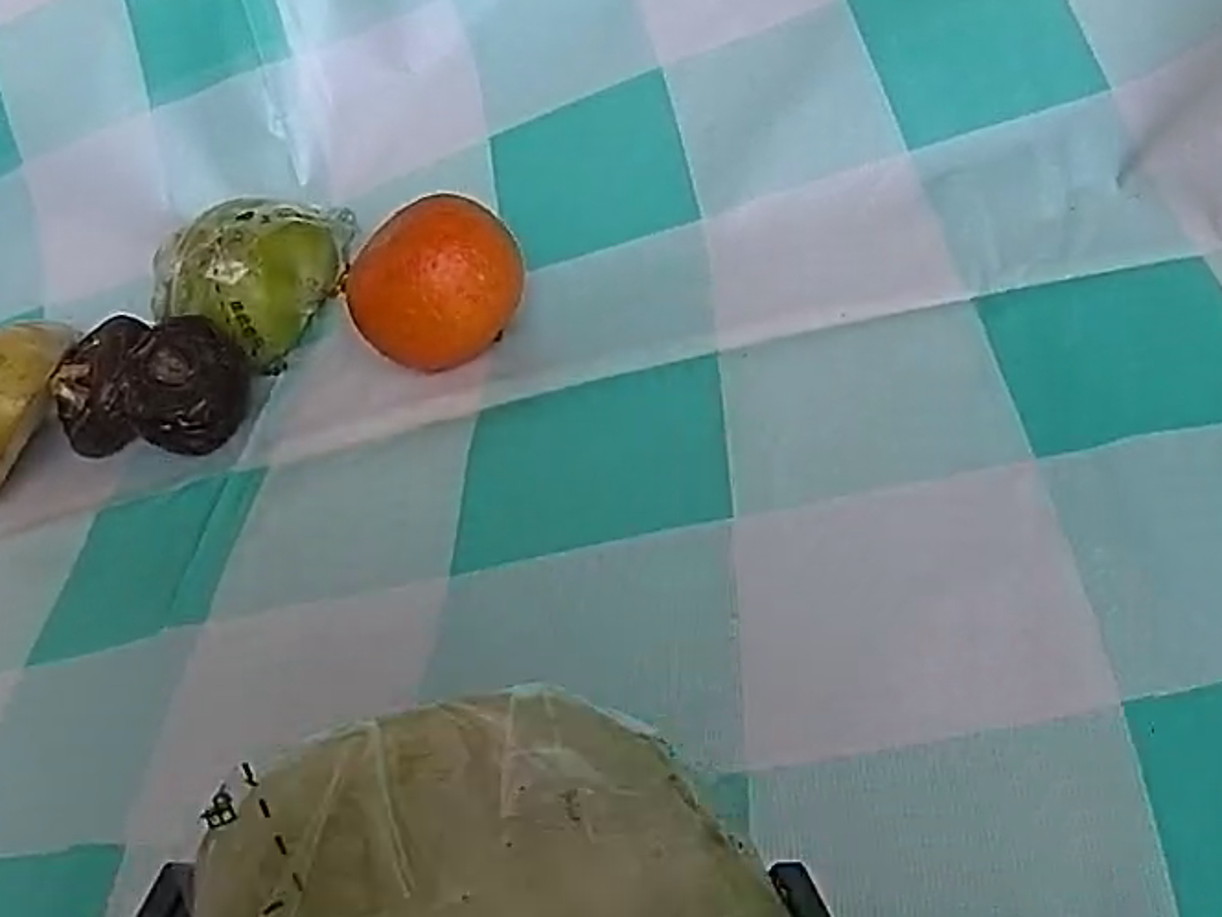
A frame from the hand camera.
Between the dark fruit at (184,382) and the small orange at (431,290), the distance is 0.08 metres.
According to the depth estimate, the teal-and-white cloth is 0.20 metres from the camera.
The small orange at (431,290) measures 0.04 metres across.
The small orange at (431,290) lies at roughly 0.26 metres from the camera.
